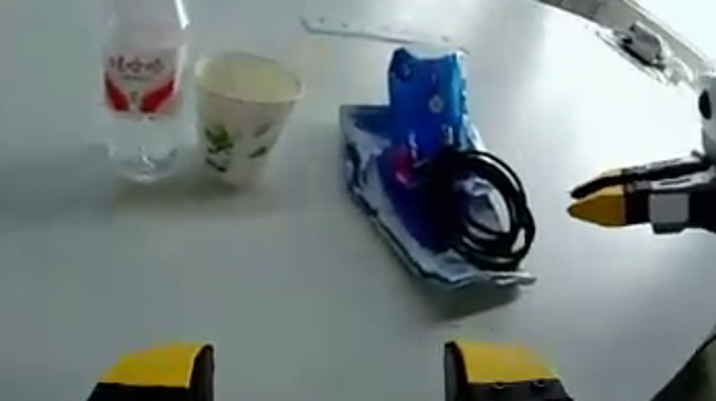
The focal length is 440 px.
> For grasp planning: is the width of the paper cup located at (227, 118) more than 14 cm?
no
> Which vertical direction in the image is the paper cup located at (227, 118) from the bottle located at (145, 52)? Answer up or down.
down
> To get the bottle located at (145, 52) to the horizontal middle of the wrist-camera image, which way does it need to be moved sideways?
right
